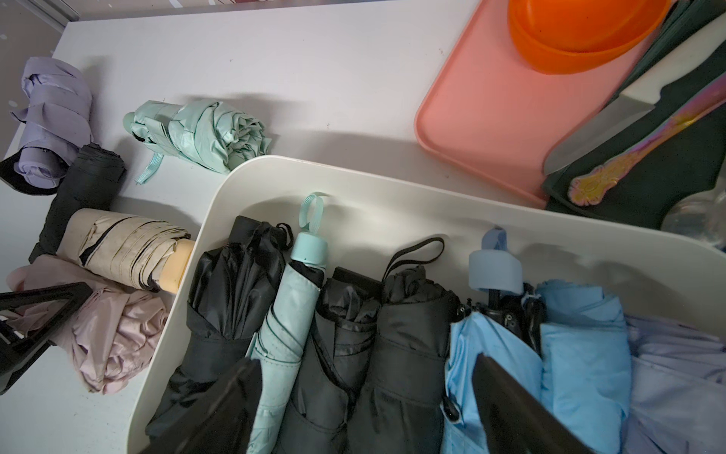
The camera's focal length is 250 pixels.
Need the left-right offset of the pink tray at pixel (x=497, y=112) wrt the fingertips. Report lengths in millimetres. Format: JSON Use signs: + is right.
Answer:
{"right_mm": 134}
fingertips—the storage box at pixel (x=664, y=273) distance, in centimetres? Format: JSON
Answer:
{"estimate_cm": 22.5}
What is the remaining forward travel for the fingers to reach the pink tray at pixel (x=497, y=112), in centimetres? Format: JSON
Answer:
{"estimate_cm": 21.9}
